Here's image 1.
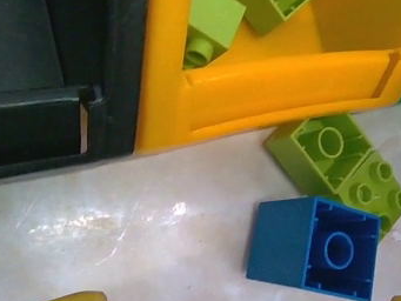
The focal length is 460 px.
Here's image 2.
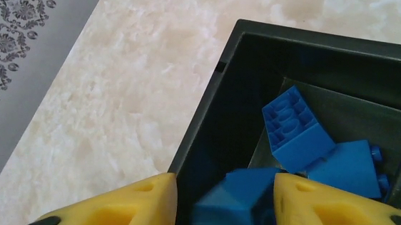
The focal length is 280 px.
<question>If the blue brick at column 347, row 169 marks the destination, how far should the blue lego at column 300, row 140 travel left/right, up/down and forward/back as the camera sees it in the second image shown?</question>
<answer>3 cm right, 2 cm down, 0 cm forward</answer>
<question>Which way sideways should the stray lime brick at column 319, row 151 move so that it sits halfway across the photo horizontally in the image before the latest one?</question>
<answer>Left</answer>
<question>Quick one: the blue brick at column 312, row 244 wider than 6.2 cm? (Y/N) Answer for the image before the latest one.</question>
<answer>N</answer>
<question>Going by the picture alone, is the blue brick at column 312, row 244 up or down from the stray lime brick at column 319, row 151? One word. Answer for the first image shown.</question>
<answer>Down</answer>
